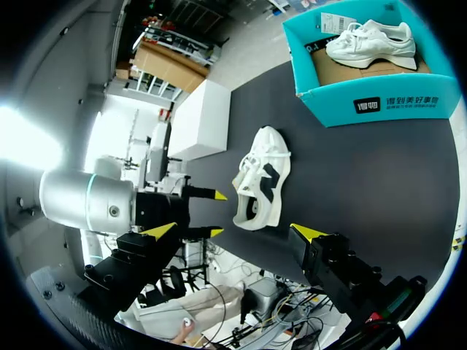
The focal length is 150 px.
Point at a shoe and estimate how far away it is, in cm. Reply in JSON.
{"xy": [265, 168], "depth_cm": 38.4}
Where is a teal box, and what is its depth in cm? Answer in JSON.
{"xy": [334, 102], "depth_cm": 21.6}
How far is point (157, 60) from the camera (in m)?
2.329
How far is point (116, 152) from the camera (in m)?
3.500
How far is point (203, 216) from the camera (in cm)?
71.2
